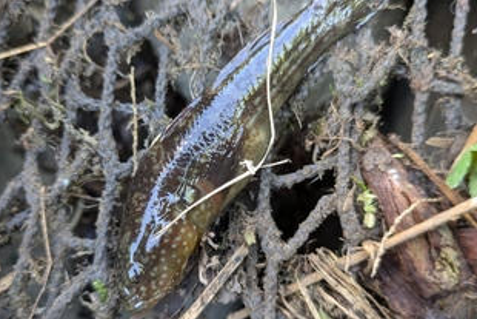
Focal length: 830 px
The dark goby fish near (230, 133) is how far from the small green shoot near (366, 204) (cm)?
approximately 7.5 centimeters
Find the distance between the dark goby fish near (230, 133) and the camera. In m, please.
approximately 0.390 meters
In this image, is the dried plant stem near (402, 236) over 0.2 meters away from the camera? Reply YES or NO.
YES
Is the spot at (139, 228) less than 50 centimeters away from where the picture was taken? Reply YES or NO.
YES
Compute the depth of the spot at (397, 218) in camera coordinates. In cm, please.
approximately 34.6 centimeters
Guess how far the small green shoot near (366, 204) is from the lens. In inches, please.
approximately 14.1 inches
